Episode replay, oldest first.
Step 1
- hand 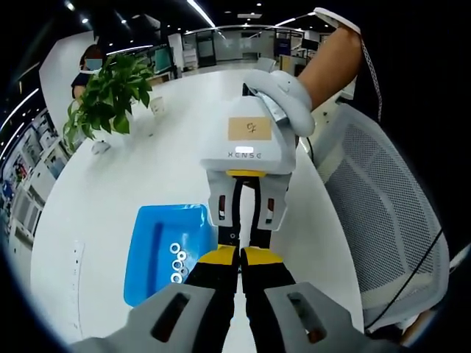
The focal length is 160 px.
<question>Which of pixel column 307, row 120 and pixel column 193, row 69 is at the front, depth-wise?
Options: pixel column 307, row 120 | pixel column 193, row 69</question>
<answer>pixel column 307, row 120</answer>
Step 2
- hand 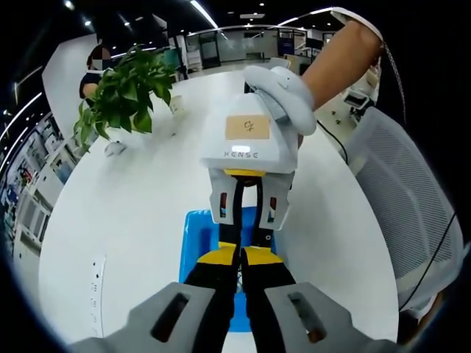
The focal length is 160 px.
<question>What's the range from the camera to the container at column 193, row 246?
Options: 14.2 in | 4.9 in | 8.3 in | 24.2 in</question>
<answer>8.3 in</answer>
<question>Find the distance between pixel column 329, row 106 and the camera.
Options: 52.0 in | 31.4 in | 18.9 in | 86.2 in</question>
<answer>86.2 in</answer>
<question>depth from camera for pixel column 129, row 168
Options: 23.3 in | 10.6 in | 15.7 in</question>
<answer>15.7 in</answer>
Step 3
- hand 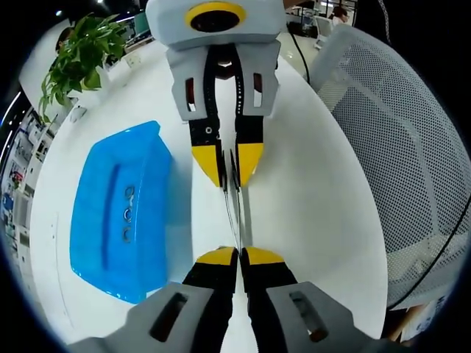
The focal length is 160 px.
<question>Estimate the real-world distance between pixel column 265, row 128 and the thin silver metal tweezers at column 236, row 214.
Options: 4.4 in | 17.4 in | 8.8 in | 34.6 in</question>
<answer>4.4 in</answer>
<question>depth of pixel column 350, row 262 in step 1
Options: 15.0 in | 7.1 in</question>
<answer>7.1 in</answer>
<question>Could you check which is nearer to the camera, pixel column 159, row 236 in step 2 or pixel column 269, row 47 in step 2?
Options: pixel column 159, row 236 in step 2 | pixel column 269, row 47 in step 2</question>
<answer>pixel column 159, row 236 in step 2</answer>
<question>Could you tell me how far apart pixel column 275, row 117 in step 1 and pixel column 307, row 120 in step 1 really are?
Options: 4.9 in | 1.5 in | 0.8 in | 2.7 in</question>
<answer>0.8 in</answer>
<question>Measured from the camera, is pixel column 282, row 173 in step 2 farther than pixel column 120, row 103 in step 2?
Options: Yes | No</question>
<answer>No</answer>
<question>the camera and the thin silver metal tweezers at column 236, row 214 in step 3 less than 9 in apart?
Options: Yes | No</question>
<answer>Yes</answer>
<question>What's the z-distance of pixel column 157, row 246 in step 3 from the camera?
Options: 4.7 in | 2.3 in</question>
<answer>4.7 in</answer>
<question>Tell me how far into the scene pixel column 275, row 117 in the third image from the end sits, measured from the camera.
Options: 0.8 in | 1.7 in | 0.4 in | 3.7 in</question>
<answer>3.7 in</answer>
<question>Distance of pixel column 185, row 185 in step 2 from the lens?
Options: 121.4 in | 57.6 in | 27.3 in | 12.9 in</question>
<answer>12.9 in</answer>
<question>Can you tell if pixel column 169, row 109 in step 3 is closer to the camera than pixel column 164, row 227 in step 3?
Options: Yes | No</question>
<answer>No</answer>
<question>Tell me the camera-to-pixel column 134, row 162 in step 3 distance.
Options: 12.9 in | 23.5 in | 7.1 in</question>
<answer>7.1 in</answer>
